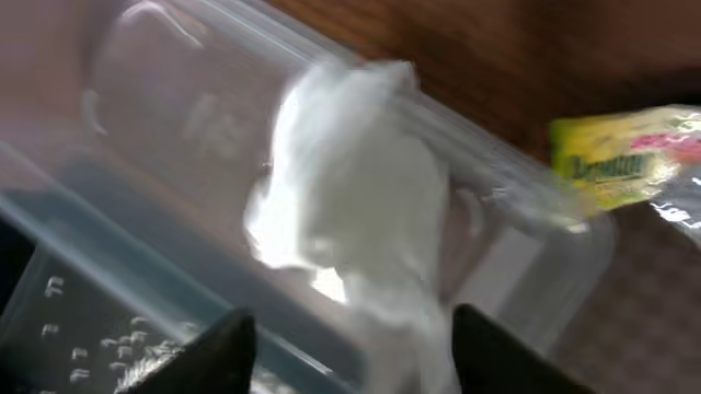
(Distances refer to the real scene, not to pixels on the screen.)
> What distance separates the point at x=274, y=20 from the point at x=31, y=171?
Straight line: 22.3 cm.
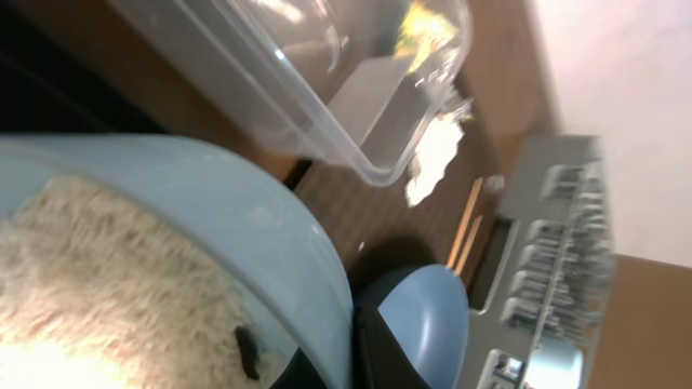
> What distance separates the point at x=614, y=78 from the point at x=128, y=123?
Straight line: 69.4 cm.
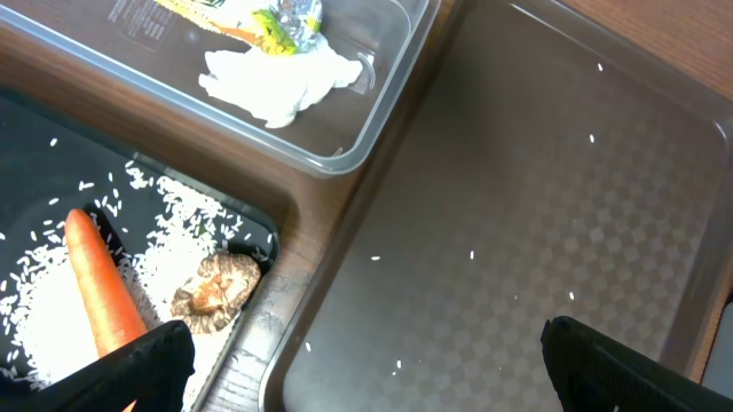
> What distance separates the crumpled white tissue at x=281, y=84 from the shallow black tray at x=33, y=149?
Straight line: 18.1 cm.
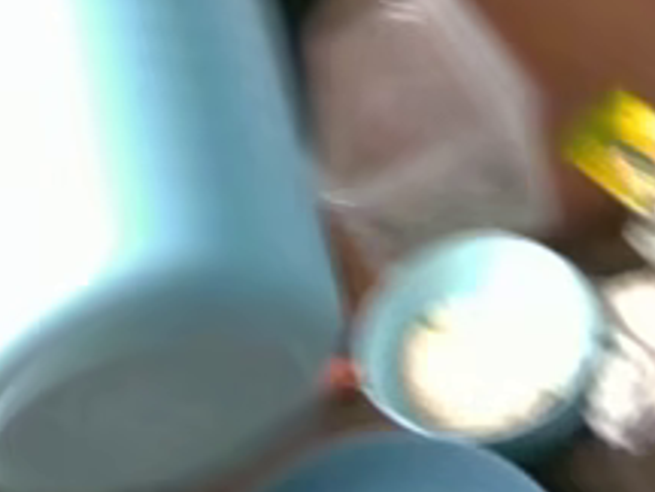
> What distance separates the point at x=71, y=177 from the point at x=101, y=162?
Straight line: 0.4 cm.
